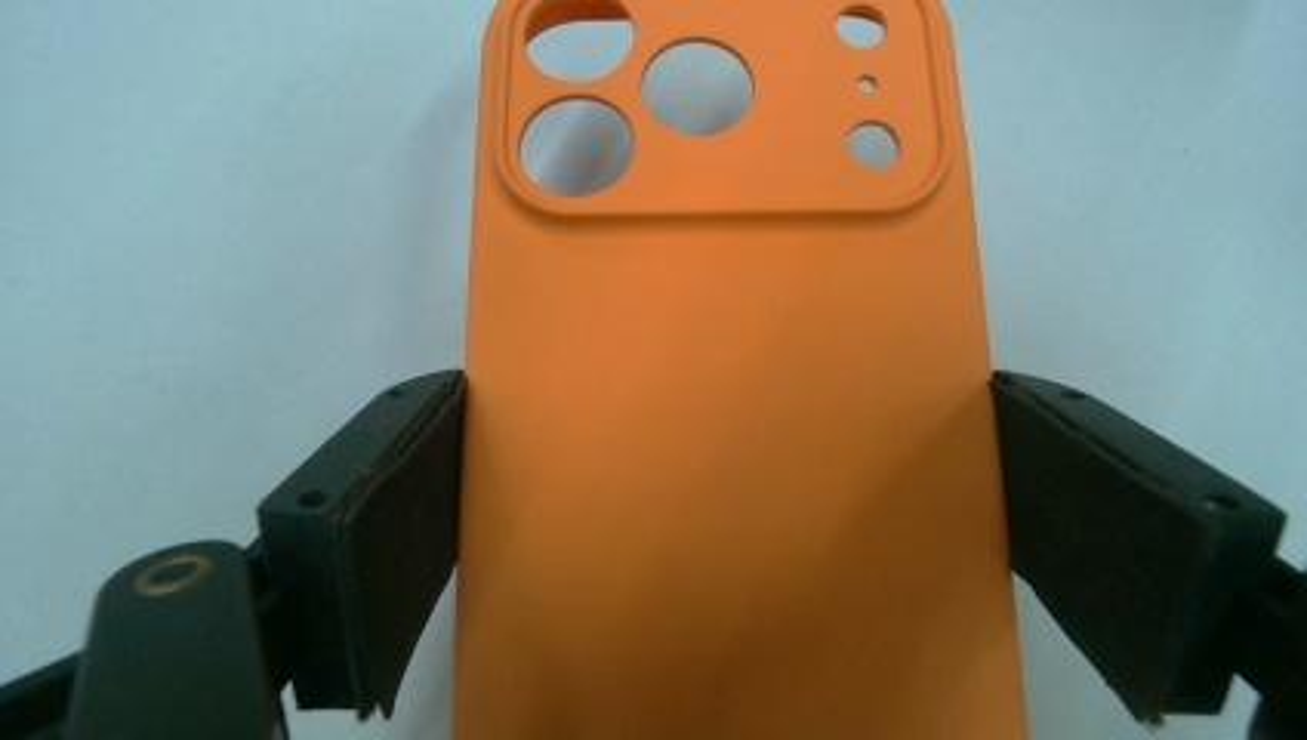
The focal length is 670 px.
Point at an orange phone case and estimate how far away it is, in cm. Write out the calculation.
Pixel: (732, 559)
Opposite edges: (470, 370), (987, 370)
Size in pixels = 987 - 470 = 517 px
Physical size ≈ 6.6 cm
Depth = focal length × physical size / size in pixels = 670 × 6.6 / 517 = 8.6 cm
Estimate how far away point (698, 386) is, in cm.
8.5
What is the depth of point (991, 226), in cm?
13.7
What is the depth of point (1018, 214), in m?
0.138
